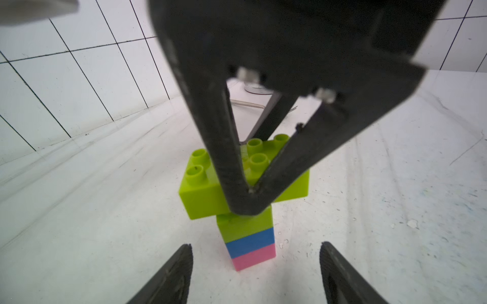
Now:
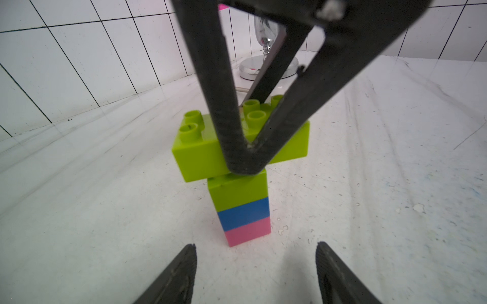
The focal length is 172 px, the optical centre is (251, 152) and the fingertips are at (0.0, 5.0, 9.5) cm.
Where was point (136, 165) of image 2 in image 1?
[148, 179]
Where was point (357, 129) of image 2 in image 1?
[356, 143]
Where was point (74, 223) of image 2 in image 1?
[95, 235]
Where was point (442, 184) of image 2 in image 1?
[436, 200]
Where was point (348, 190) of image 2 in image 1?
[345, 205]
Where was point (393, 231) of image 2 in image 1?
[387, 246]
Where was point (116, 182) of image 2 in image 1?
[130, 195]
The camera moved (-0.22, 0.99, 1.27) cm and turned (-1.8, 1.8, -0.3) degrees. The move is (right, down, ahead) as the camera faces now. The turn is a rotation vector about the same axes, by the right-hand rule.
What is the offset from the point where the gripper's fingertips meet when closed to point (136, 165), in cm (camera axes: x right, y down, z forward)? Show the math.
Match in image 1: (148, 179)
Lens distortion: small
Corrected for the turn = (148, 179) rotated by (1.8, -1.8, 0.3) degrees = (141, 173)
Disparity in y = 173 - 165 = 8 px, too small to triangulate
Estimated depth ≈ 19.1 cm
Right of the camera ≈ -13.0 cm
Down from the camera ≈ 1.4 cm
From the fingertips = (right, down, depth) - fingertips = (-13.0, 1.4, 19.1) - (0.0, 5.0, 9.5) = (-13.0, -3.6, 9.6) cm
Between the fingers? no
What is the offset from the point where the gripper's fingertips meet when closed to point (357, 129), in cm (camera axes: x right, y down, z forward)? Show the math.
Match in image 1: (356, 143)
Lens distortion: small, but non-square pixels can throw off triangulation
Estimated depth ≈ 20.5 cm
Right of the camera ≈ 12.5 cm
Down from the camera ≈ -2.6 cm
From the fingertips = (right, down, depth) - fingertips = (12.5, -2.6, 20.5) - (0.0, 5.0, 9.5) = (12.5, -7.6, 11.0) cm
Between the fingers? no
